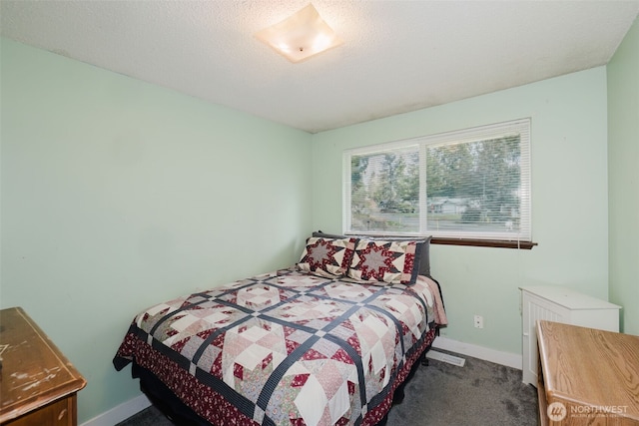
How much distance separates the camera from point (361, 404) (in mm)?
1234

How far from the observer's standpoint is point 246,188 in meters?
2.70

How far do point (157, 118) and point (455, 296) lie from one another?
115 inches

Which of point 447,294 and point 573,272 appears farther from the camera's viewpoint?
point 447,294

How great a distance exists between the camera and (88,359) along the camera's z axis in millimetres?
1728

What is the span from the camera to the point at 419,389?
2021 mm

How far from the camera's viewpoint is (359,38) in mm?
1567

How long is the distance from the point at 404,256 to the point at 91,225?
2.26 m

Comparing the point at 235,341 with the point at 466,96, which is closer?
the point at 235,341

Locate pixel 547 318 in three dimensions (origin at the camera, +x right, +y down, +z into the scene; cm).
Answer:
(152, 71, 184)

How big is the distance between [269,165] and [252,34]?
4.93 feet

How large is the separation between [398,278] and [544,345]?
3.68 feet

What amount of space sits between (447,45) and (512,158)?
120cm

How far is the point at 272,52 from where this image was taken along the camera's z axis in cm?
170

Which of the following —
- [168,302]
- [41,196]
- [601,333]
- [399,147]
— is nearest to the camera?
[601,333]

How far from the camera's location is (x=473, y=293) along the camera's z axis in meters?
2.45

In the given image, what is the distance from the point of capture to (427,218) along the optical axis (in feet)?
8.94

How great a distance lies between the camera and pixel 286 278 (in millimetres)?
2504

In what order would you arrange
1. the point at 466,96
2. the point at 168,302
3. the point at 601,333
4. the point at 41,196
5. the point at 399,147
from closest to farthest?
the point at 601,333, the point at 41,196, the point at 168,302, the point at 466,96, the point at 399,147

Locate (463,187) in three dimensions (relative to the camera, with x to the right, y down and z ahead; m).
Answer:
(1.32, -0.24, 2.53)

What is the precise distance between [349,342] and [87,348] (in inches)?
65.2

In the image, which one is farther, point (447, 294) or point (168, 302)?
point (447, 294)

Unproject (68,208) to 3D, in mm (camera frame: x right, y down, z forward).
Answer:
(-1517, -30, 1669)
